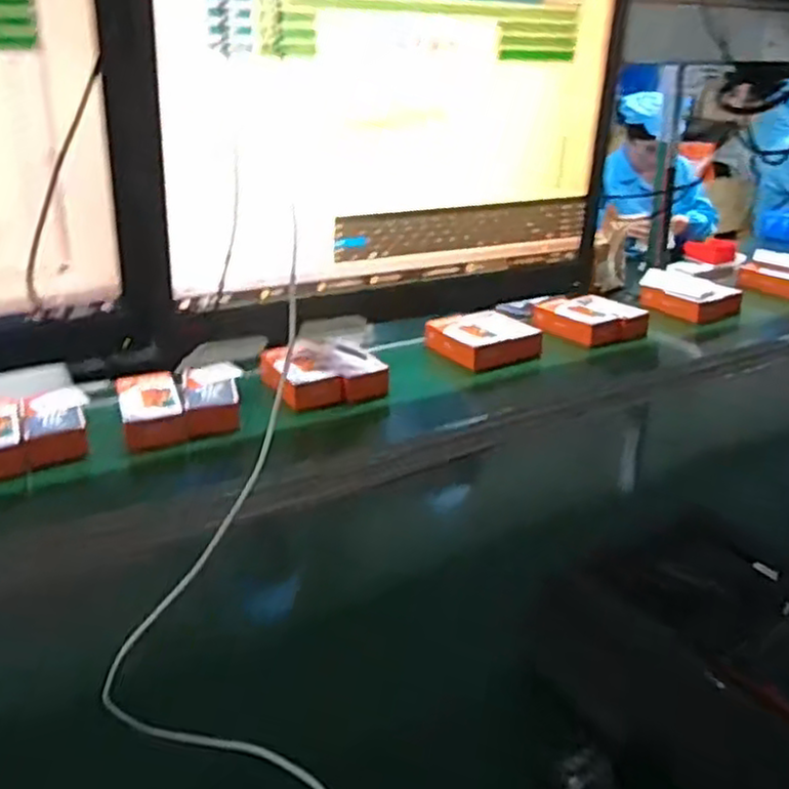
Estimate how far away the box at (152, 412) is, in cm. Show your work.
Edges: (144, 373), (159, 450)
Physical size ≈ 15.0 cm
Apparent size = √((159 − 144)² + (450 − 373)²) = 78 px
Focal length ≈ 730 px
Depth = focal length × physical size ÷ apparent size = 730 × 15.0 ÷ 78 = 140.4 cm
